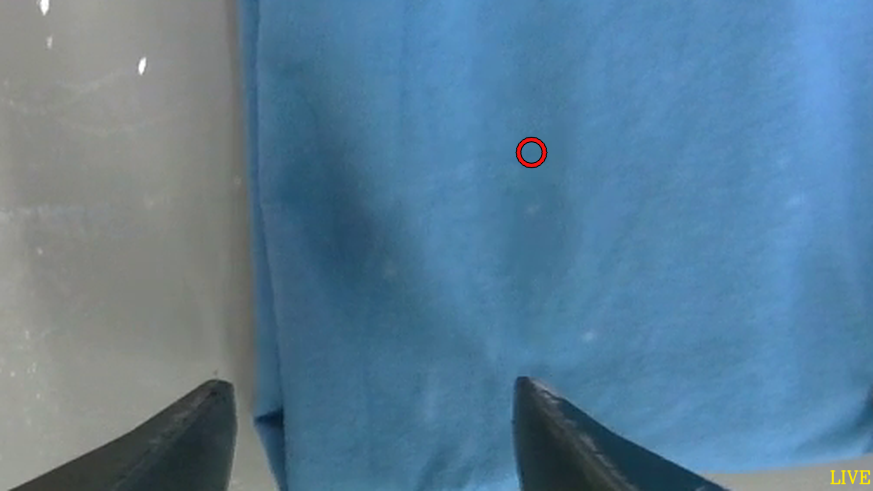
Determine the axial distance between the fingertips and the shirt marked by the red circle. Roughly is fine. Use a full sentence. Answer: The forward offset of the shirt marked by the red circle from the gripper's fingertips along the gripper's axis is 39 millimeters.
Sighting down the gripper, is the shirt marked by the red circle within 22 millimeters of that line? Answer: no
